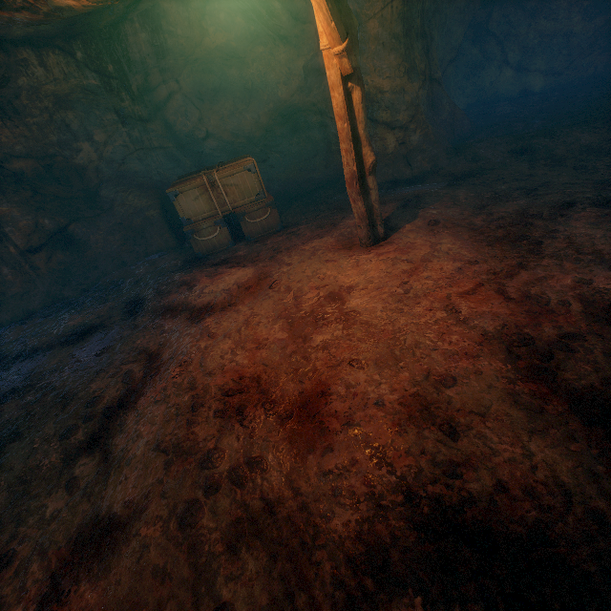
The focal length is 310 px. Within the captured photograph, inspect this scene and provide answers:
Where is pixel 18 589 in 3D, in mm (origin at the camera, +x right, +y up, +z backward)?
(-2203, -2181, -2346)

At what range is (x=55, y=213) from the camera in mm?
8383

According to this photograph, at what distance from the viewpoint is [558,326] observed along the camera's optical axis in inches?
117

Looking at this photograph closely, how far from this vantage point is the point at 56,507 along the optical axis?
112 inches

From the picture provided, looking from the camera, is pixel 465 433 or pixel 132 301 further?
pixel 132 301

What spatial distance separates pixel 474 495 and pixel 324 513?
40.0 inches

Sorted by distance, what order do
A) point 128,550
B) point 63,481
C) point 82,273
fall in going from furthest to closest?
point 82,273 > point 63,481 > point 128,550

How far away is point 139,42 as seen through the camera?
24.9ft

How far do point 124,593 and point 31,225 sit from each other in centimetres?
916

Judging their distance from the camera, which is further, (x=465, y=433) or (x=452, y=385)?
(x=452, y=385)

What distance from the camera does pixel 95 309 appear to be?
6.68 meters

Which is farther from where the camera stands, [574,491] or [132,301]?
[132,301]

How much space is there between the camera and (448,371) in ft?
9.29

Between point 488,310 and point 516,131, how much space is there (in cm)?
844

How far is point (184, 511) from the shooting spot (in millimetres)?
2355

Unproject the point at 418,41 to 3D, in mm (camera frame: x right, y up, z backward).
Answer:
(2815, 6568, -7602)

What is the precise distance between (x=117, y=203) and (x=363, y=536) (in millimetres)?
10508

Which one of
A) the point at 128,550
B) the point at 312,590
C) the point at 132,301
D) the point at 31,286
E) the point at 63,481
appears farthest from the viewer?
the point at 31,286

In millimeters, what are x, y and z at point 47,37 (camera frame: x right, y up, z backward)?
(-5673, 5883, -6711)

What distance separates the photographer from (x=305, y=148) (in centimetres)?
977

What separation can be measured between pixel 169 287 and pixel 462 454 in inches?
232

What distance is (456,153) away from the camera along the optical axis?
7.90 m

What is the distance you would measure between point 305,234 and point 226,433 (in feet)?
16.5
